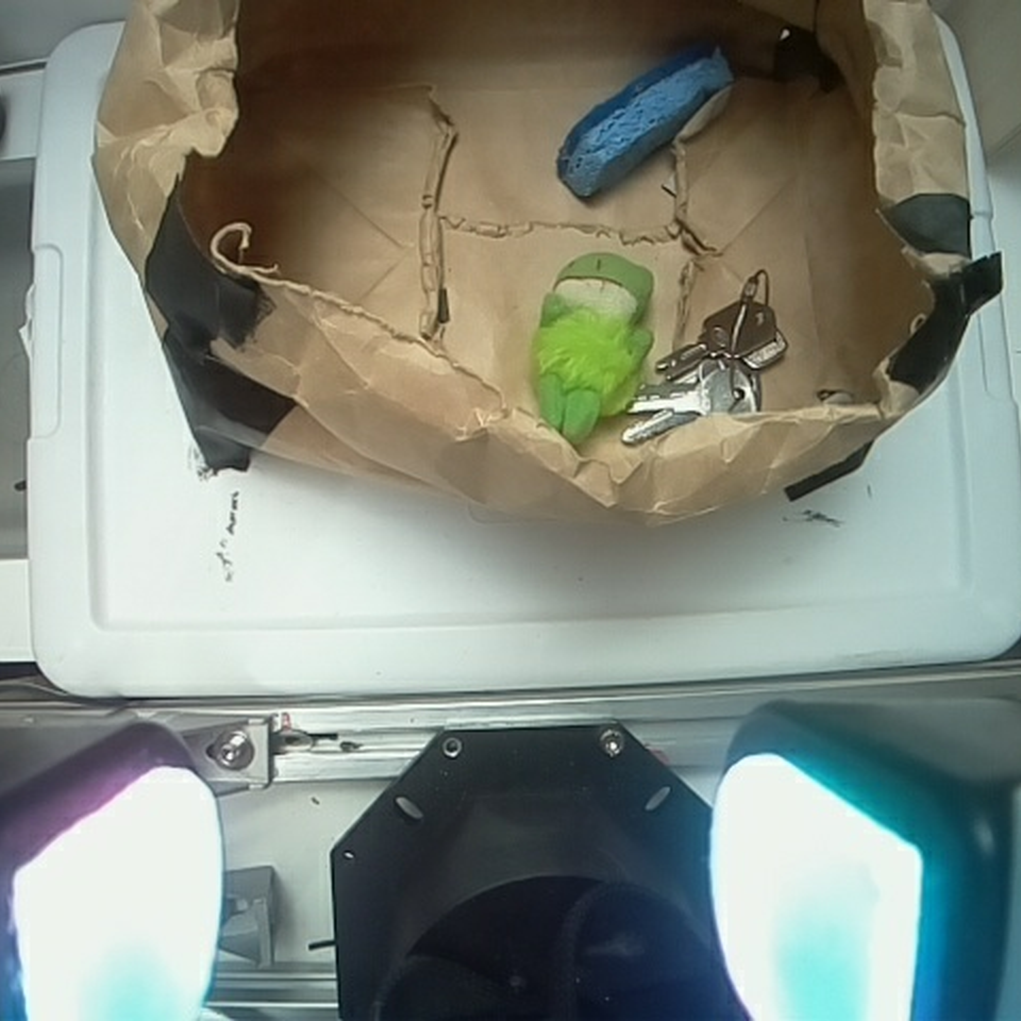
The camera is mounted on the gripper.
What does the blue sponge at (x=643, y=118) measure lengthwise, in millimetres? I'd guess 78 millimetres.
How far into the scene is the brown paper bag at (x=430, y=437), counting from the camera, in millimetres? Close to 169 millimetres.
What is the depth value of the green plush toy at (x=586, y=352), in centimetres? 25.7 centimetres, roughly.
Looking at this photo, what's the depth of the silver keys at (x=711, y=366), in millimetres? The depth is 281 millimetres.
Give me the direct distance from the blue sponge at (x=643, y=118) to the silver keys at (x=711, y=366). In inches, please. roughly 3.9 inches
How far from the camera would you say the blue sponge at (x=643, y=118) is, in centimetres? I'd say 26.4 centimetres.
